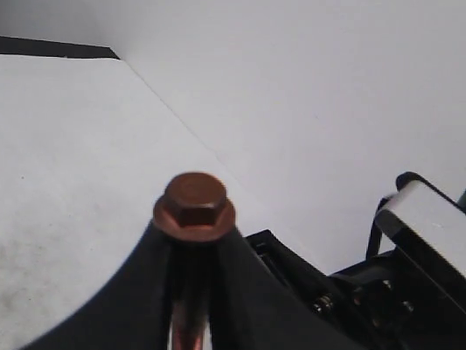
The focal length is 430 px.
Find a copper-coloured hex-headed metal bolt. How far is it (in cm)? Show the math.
Pixel: (195, 212)
Opposite edges: (155, 207), (233, 207)
Size in the image = 233 - 155 = 78 px
Real size ~ 2.0 cm
Distance = focal length * real size / size in the image = 430 * 2.0 / 78 = 11.0 cm
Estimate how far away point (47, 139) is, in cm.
55.7
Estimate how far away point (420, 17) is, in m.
0.591
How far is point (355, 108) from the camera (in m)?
0.662
